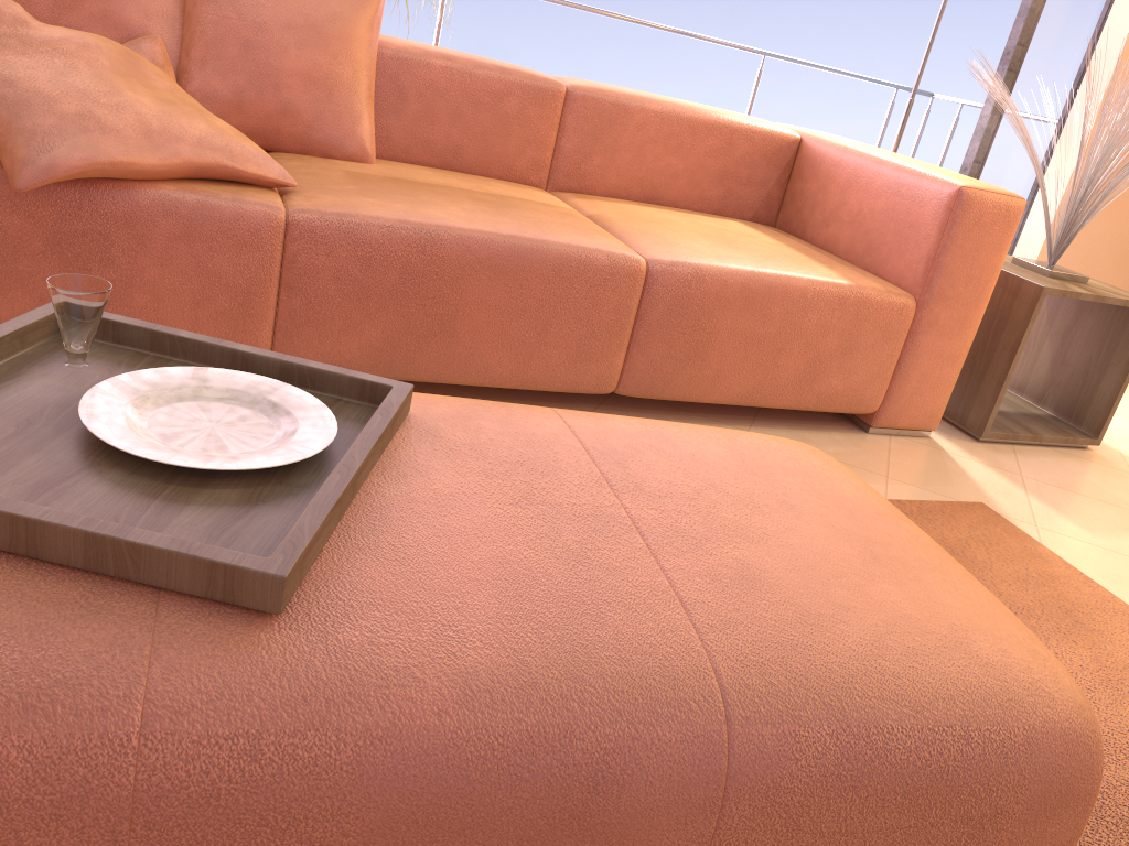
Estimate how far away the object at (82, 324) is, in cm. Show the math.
Edge pixels: (61, 273), (84, 365)
True size ≈ 10.0 cm
Size in pixels = √((84 − 61)² + (365 − 273)²) = 95 px
Focal length ≈ 980 px
Depth = focal length × true size ÷ size in pixels = 980 × 10.0 ÷ 95 = 103.2 cm
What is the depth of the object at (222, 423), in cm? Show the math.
Edge pixels: (79, 417), (335, 417)
True size ≈ 25.3 cm
Size in pixels = 335 − 79 = 256 px
Depth = focal length × true size ÷ size in pixels = 980 × 25.3 ÷ 256 = 96.9 cm
